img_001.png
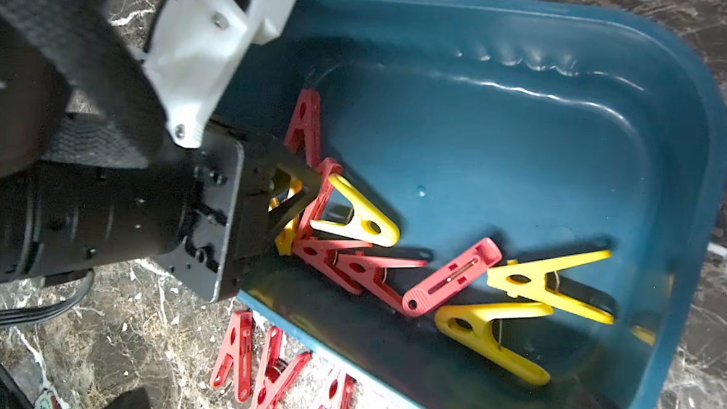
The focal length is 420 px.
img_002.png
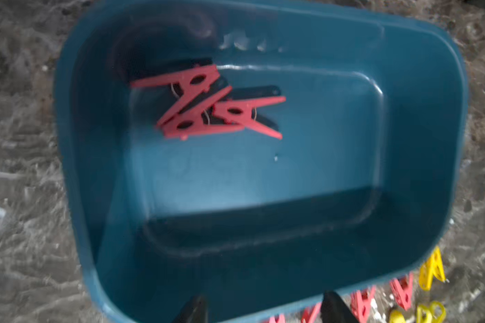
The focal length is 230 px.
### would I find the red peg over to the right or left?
right

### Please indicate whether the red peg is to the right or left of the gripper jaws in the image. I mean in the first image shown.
left

